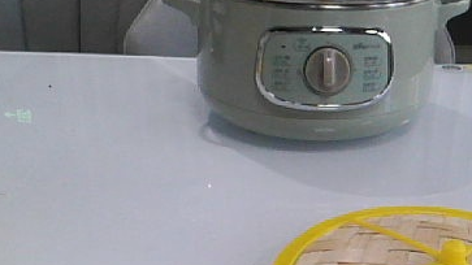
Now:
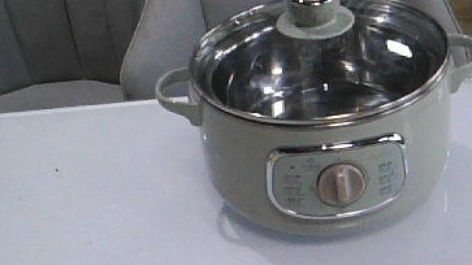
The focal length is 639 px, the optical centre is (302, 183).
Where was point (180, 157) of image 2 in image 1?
[171, 90]
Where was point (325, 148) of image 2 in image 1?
[316, 30]
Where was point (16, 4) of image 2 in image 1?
[31, 16]
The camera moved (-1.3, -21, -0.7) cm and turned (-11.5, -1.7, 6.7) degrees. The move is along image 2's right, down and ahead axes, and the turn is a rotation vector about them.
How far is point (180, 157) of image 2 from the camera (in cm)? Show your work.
Same point in image 1: (171, 90)
Lens distortion: small
With the camera's turn undone = (171, 90) rotated by (11.5, 1.7, -6.7) degrees = (167, -30)
Disparity in y = -30 - 157 = -187 px
Pixels from centre = -30 - 183 = -213 px
Depth = (focal length * move down - pixels from centre * move ahead) / disparity = (639 * (-21) - (-213) * (-0.7)) / (-187) = (-13419 - 149.1) / (-187) = -13568.1 / (-187) = 72.6 cm
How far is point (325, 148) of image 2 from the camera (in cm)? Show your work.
Same point in image 1: (316, 30)
Lens distortion: small
With the camera's turn undone = (316, 30) rotated by (11.5, 1.7, -6.7) degrees = (310, -116)
Disparity in y = -116 - 148 = -264 px
Pixels from centre = -116 - 183 = -299 px
Depth = (focal length * move down - pixels from centre * move ahead) / disparity = (639 * (-21) - (-299) * (-0.7)) / (-264) = (-13419 - 209.3) / (-264) = -13628.3 / (-264) = 51.6 cm
